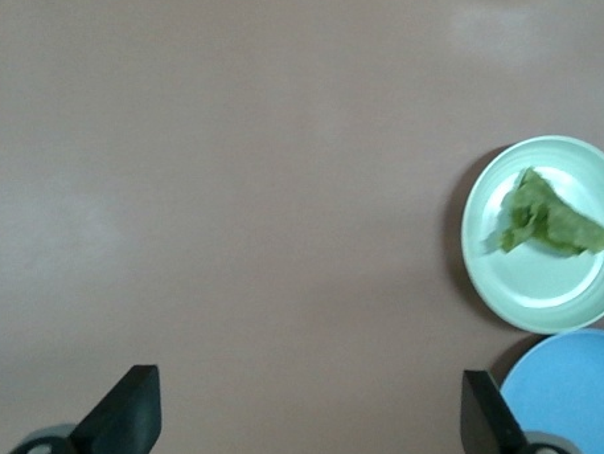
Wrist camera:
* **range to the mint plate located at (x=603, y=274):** 51.3 cm.
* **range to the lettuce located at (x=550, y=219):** 48.3 cm.
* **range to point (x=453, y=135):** 51.4 cm.
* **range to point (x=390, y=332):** 51.0 cm.
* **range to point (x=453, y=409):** 51.6 cm.
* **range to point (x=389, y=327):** 51.0 cm.
